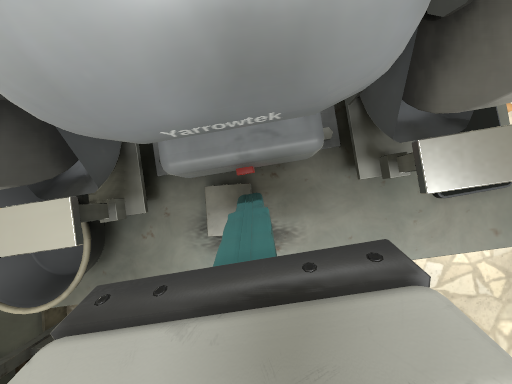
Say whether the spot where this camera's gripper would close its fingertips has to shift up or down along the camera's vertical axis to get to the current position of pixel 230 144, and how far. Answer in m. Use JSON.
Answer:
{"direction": "up", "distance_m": 0.053}

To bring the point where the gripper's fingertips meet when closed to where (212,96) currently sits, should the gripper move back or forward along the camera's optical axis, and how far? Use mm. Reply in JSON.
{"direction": "back", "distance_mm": 103}

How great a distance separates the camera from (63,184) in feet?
0.59

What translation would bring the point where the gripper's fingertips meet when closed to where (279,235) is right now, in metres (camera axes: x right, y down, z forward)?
(0.030, 0.036, 0.042)

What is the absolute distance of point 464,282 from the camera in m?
0.89

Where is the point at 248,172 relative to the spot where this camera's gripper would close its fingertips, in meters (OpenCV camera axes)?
(-0.003, -0.031, 0.000)

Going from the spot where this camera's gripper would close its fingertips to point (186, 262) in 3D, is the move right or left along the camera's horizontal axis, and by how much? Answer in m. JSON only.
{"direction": "left", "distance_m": 0.077}

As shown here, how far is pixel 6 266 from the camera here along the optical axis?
8.67 inches

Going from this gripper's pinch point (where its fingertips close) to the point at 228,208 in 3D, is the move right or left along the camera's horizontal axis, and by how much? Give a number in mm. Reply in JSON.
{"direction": "left", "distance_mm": 26}

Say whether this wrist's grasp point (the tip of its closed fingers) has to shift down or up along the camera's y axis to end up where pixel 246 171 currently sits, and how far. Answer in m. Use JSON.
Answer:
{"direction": "up", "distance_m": 0.032}

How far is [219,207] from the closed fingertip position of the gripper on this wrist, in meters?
0.05

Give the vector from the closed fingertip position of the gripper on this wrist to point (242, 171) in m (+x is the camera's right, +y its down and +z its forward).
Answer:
(-0.009, -0.032, 0.001)

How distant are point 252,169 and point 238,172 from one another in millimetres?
13

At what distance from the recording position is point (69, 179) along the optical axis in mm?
185

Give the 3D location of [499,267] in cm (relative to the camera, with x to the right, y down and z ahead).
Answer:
(105.8, 32.8, 87.8)

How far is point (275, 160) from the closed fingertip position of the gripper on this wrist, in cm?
4.8

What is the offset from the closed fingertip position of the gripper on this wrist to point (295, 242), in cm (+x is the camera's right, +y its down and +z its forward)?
(4.8, 4.4, 4.1)

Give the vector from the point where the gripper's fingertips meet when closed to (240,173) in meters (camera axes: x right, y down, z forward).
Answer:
(-0.011, -0.030, 0.001)
